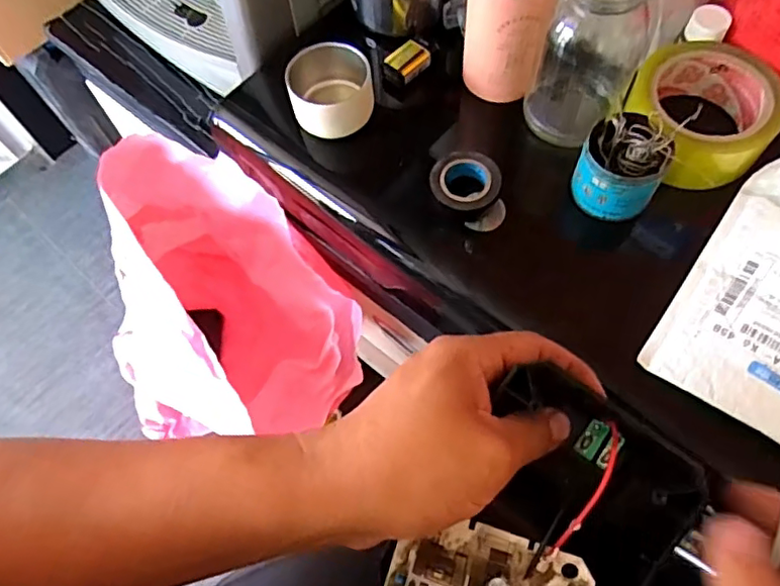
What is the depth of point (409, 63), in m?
0.50
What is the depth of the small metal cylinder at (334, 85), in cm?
48.5
